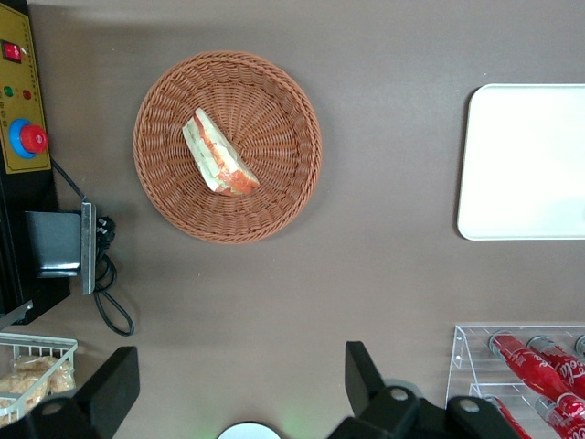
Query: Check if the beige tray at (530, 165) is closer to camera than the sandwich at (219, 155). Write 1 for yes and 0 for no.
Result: 0
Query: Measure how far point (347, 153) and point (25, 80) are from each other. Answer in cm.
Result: Best guess: 51.3 centimeters.
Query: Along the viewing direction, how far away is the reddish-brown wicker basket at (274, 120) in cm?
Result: Roughly 58.5 centimeters from the viewpoint.
